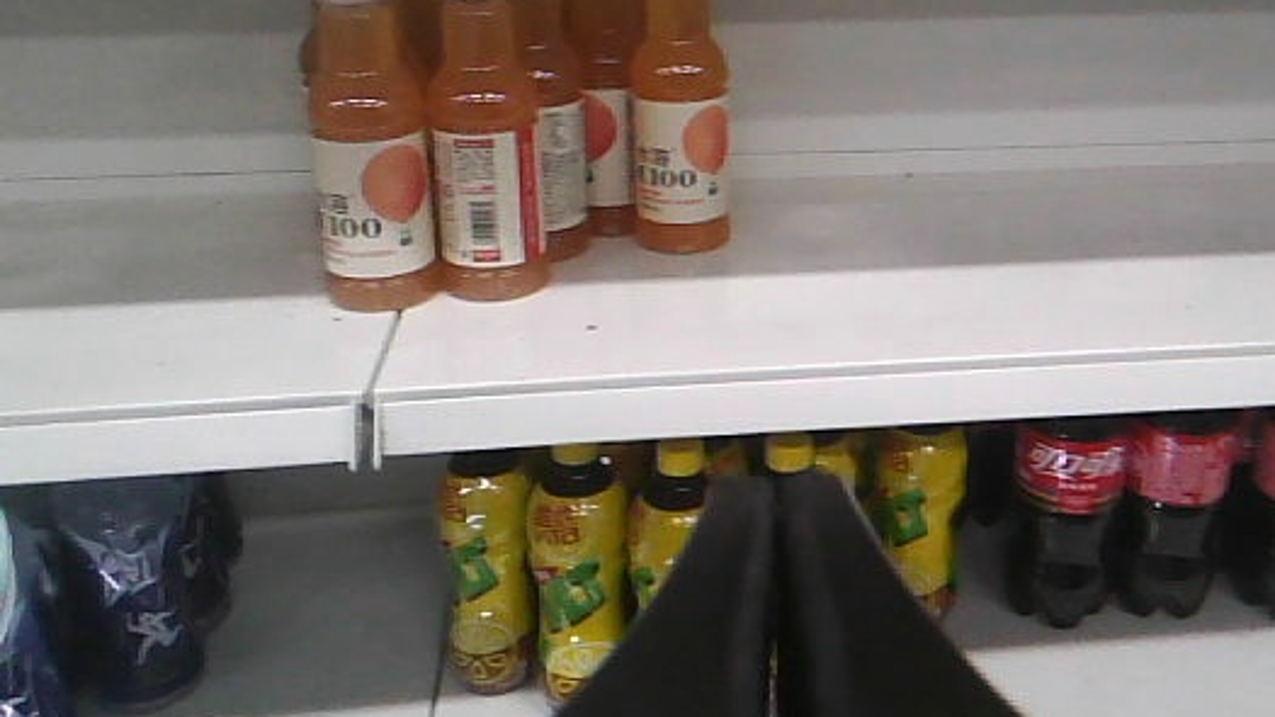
Prompt: Tell me how wide the yellow label located at x=482, y=509 is.
Response: About 49 millimetres.

Prompt: How far away does the yellow label located at x=482, y=509 sit from the point where this was shot?
Response: About 778 millimetres.

